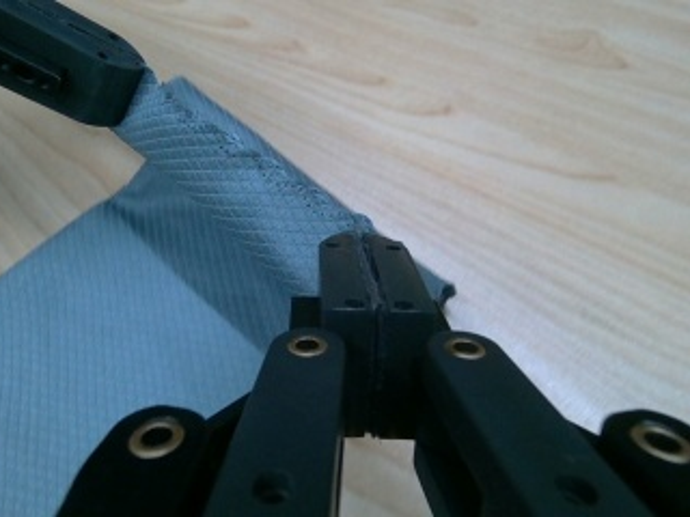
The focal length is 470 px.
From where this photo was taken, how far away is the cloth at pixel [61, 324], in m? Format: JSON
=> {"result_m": 0.151}
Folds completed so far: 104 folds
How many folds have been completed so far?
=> So far, 104 folds have been completed.
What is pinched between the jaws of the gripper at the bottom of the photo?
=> The edge of a blue cloth
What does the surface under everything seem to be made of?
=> It seems to be made of light wood or a wood-look laminate.
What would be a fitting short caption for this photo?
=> Two grippers handling a blue cloth
